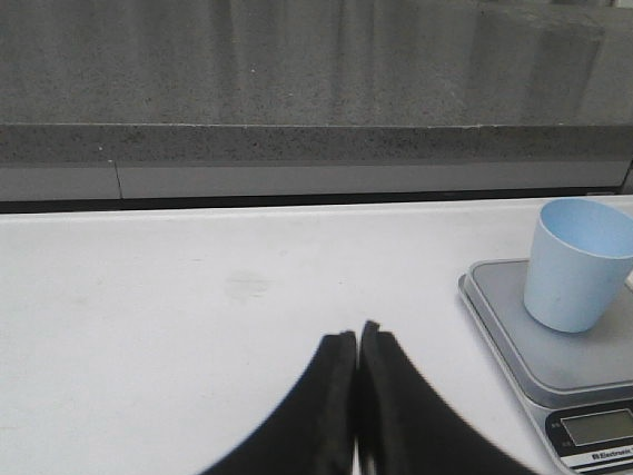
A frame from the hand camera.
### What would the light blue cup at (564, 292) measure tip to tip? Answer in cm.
Roughly 10.0 centimeters.

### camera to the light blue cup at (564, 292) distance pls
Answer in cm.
Looks like 39.0 centimeters.

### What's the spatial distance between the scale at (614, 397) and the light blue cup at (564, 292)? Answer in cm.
I get 8.1 centimeters.

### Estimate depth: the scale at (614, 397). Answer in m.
0.385 meters or so.

